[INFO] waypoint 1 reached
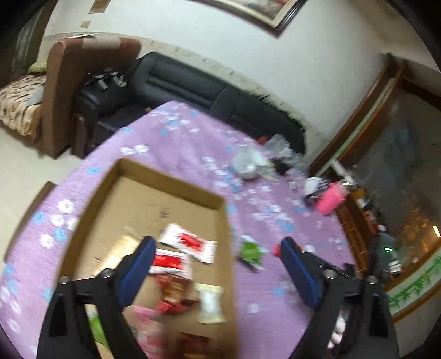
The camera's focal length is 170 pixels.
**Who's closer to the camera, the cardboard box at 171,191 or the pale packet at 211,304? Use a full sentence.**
Out of the cardboard box at 171,191 and the pale packet at 211,304, closest to the camera is the pale packet.

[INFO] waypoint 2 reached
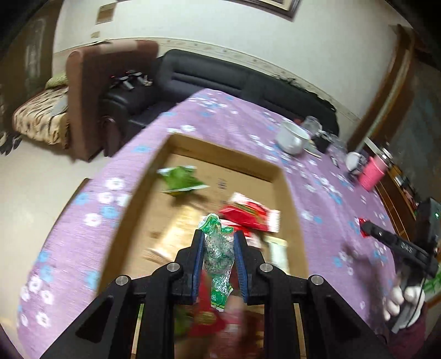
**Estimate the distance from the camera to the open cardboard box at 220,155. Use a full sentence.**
Measured from the camera, the open cardboard box at 220,155 is 0.279 metres away.

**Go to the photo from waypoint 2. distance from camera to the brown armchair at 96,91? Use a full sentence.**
The depth at the brown armchair at 96,91 is 0.792 metres.

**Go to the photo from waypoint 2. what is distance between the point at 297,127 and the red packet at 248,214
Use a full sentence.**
Measured point to point, the point at 297,127 and the red packet at 248,214 are 0.361 metres apart.

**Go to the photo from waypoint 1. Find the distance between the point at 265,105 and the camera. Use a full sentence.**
From where the picture was taken, the point at 265,105 is about 1.392 metres away.

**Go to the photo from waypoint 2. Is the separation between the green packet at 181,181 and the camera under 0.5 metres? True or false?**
true

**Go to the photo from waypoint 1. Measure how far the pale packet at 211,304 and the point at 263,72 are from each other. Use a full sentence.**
The estimated distance from the point at 263,72 to the pale packet at 211,304 is 1.763 metres.

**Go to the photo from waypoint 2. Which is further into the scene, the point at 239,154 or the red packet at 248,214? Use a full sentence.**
Of the two, the point at 239,154 and the red packet at 248,214, the farther is the point at 239,154.

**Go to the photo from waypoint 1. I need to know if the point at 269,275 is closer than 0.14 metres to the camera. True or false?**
false

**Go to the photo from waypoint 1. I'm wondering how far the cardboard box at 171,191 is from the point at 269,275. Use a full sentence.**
Measured point to point, the point at 269,275 and the cardboard box at 171,191 are 0.239 metres apart.

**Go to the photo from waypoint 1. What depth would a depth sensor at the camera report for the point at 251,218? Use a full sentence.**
From the lens, the point at 251,218 is about 0.361 metres away.

